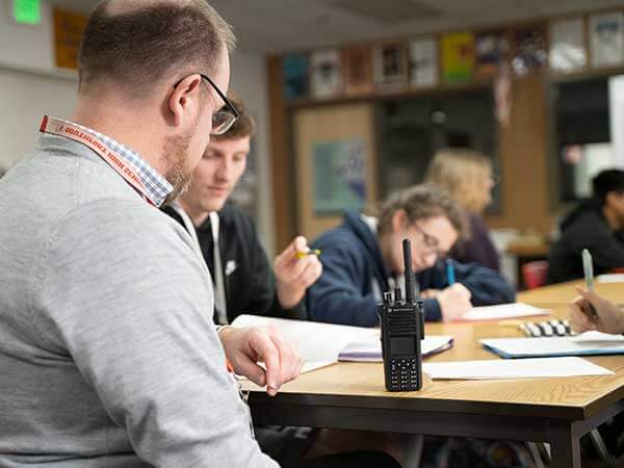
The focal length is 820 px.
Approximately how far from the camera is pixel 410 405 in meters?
1.26

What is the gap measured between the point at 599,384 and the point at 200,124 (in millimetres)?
746

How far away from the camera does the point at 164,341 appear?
88 centimetres

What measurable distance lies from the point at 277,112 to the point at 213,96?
23.2 ft

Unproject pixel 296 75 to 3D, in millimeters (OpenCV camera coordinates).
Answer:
(-146, -1532, 7961)

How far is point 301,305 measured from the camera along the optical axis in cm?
229

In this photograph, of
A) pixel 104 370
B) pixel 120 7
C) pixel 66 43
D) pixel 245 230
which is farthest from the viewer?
pixel 66 43

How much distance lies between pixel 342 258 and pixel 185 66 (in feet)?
5.04

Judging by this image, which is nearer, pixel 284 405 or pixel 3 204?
pixel 3 204

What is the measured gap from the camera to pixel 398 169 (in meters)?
7.70

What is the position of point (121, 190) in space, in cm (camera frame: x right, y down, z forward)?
(-23, -5, 99)

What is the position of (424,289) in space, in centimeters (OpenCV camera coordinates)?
(39, 19, 286)

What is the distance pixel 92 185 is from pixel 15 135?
522cm

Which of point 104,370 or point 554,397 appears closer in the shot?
point 104,370

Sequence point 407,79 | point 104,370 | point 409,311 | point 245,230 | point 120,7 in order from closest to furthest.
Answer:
point 104,370 < point 120,7 < point 409,311 < point 245,230 < point 407,79

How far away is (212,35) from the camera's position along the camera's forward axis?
112 cm

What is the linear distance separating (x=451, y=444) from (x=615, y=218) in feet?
7.45

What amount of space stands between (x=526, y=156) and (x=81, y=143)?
636 centimetres

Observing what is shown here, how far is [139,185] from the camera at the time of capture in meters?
1.07

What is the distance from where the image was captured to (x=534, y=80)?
695 cm

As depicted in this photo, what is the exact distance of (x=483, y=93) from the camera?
7180 mm

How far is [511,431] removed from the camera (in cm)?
121
